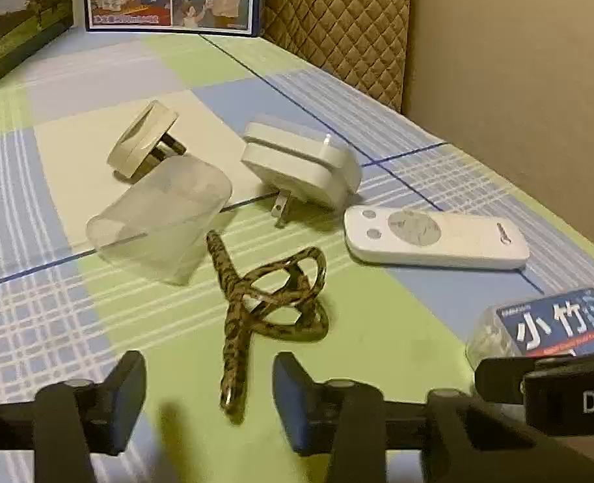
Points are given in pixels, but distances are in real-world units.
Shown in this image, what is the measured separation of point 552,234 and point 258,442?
0.25 m

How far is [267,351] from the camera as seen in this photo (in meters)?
0.21

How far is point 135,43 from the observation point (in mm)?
509

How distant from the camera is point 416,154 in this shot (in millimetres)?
371

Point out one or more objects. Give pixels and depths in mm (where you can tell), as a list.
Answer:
- patterned cord [270, 299]
- white plug adapter [302, 165]: 255 mm
- round beige plug [143, 139]: 278 mm
- white remote [436, 237]: 266 mm
- clear plastic tub [159, 220]

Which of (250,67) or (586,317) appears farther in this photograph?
(250,67)

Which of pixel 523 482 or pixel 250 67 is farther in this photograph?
pixel 250 67

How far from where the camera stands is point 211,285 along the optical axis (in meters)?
0.24

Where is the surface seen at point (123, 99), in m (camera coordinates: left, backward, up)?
(0.148, -0.392, 0.125)

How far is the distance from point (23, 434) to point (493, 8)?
90.2 cm

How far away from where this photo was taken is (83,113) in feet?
1.21

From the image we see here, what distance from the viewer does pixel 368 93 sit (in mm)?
849

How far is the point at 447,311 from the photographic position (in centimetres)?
24.5

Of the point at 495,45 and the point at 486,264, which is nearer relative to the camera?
the point at 486,264

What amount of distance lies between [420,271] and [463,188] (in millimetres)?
107

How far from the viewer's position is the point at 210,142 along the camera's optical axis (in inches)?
13.69

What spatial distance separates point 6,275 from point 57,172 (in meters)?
0.10

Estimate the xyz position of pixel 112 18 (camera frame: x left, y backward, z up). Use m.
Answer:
(0.221, -0.532, 0.283)
